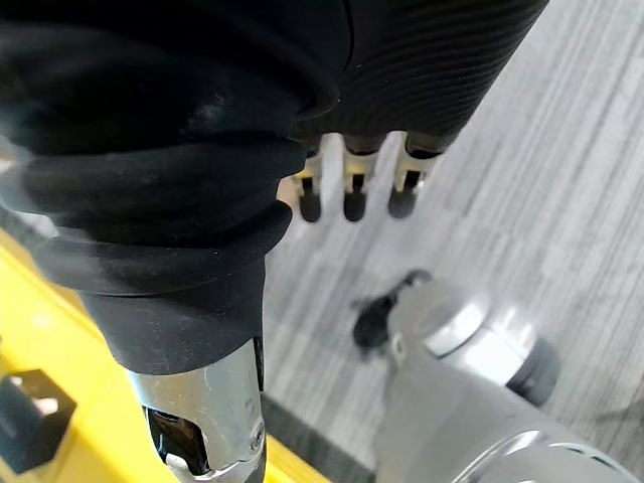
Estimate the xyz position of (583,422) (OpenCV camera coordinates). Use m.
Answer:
(0.481, 0.301, 0.529)

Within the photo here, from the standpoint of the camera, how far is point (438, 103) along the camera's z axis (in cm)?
8.3

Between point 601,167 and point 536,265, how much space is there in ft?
0.687

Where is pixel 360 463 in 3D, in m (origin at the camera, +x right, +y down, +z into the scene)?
(0.094, 0.417, 0.600)

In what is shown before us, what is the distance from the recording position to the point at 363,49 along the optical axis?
6.1cm

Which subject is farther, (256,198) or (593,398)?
(593,398)

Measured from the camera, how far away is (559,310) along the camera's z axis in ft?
1.795

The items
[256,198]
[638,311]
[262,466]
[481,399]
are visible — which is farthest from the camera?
[638,311]

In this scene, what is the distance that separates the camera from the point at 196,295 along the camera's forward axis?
64 mm

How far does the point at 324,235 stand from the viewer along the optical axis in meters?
0.635

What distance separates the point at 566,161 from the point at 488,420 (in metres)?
0.586

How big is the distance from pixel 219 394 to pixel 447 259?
57.9 cm

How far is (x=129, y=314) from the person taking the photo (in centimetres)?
6.3

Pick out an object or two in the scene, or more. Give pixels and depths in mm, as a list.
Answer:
- floor (564, 181): 552 mm

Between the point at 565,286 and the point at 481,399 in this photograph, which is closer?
the point at 481,399

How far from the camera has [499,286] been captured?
0.564m

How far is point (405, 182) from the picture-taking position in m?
0.172
